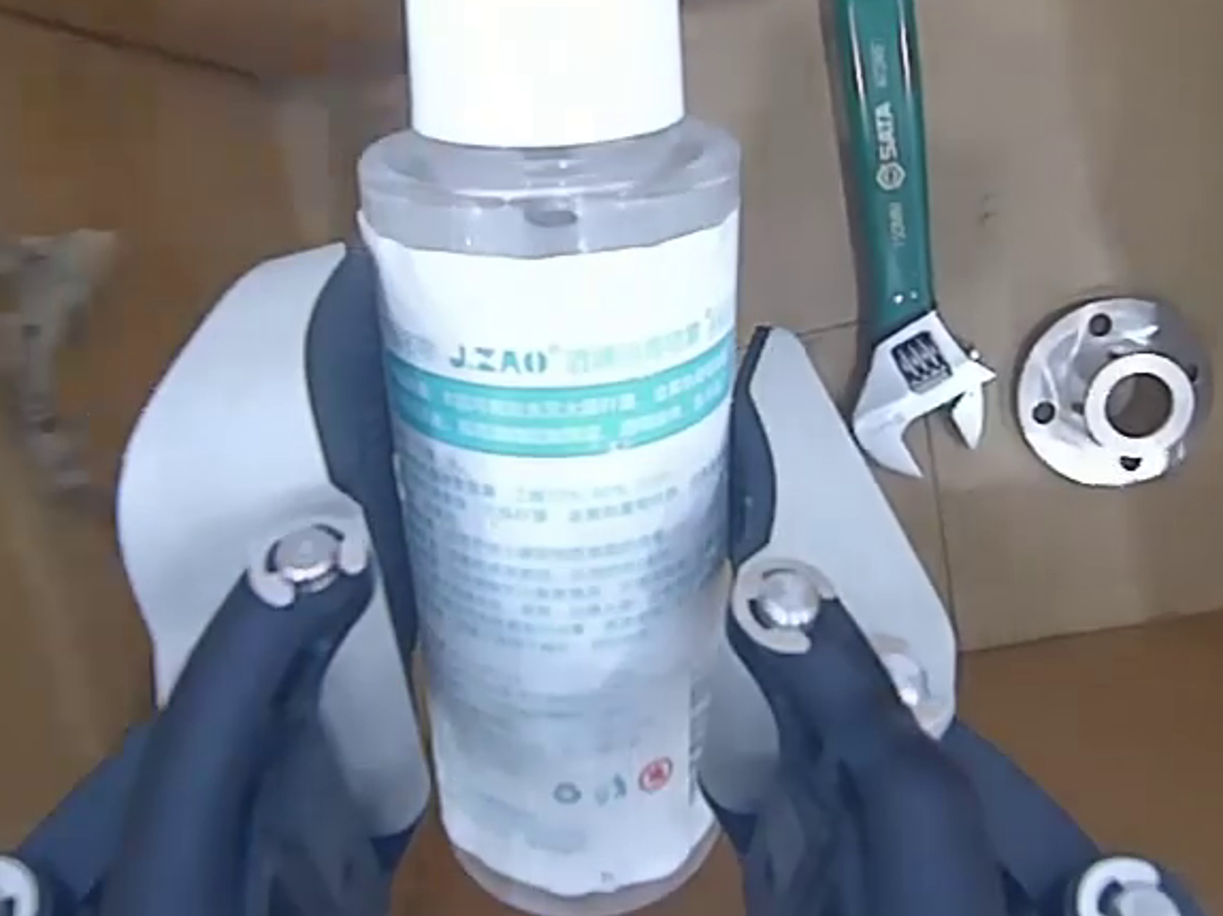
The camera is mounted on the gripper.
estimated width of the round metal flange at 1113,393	0.053 metres
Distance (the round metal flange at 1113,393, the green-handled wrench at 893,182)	0.088 metres
